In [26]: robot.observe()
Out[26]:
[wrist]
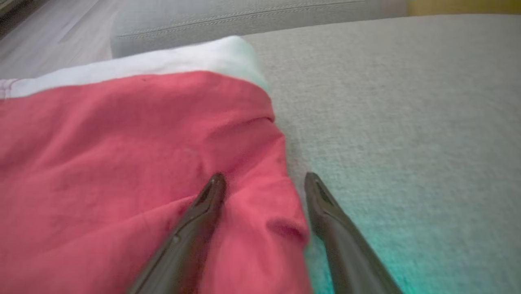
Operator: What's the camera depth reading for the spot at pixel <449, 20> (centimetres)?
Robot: about 18.7 cm
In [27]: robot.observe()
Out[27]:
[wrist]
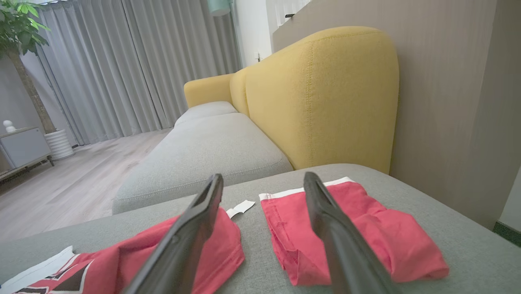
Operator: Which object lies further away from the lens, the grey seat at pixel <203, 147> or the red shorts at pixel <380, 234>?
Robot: the grey seat
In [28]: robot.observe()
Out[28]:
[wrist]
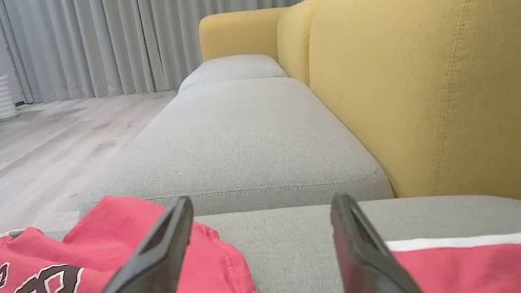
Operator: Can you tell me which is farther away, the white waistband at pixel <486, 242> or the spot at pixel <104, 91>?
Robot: the spot at pixel <104, 91>
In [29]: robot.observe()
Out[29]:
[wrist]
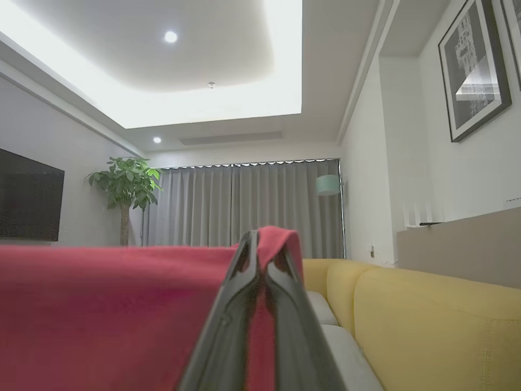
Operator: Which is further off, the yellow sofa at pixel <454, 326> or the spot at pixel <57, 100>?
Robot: the spot at pixel <57, 100>
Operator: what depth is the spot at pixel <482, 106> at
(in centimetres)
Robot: about 118.5 cm
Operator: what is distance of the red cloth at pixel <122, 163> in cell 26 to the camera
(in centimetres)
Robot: about 9.4 cm
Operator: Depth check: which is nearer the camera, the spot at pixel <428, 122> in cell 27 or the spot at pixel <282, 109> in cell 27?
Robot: the spot at pixel <428, 122> in cell 27
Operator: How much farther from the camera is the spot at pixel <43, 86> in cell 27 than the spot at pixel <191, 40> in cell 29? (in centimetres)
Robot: 42.2 cm
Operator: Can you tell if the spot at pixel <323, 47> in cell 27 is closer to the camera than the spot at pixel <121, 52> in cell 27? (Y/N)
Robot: Y
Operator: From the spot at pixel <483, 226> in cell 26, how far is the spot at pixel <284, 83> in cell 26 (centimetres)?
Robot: about 13.4 cm
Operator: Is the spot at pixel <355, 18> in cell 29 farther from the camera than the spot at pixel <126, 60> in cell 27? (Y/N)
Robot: N
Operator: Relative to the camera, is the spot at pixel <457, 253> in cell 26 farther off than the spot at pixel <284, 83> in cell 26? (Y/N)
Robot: N
